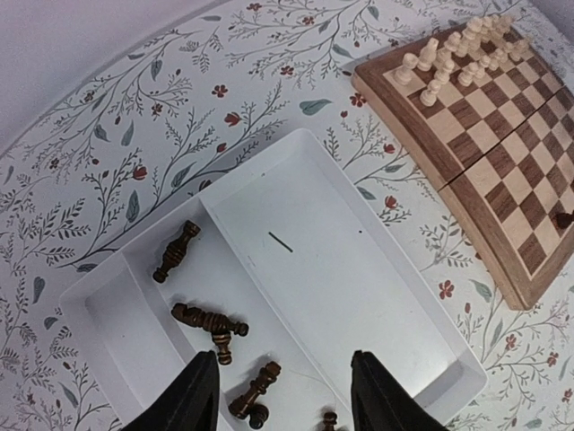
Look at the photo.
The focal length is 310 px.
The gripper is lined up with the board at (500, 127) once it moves 22.0 cm right and 5.6 cm up.
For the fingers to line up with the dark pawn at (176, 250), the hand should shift 8.9 cm left.
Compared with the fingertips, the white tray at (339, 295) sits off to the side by 4.4 cm right.
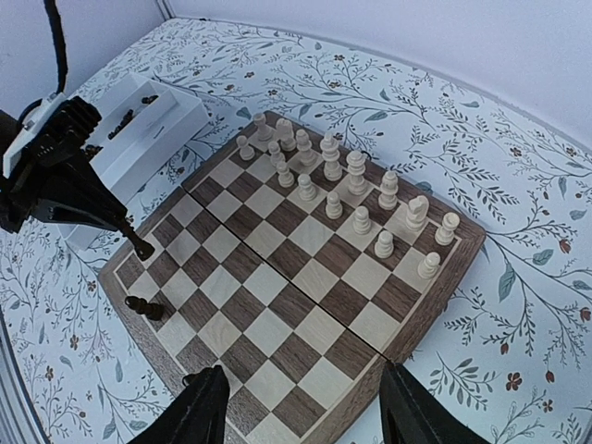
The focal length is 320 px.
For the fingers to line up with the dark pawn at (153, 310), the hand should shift 13.0 cm left.
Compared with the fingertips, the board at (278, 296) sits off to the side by 1.6 cm left.
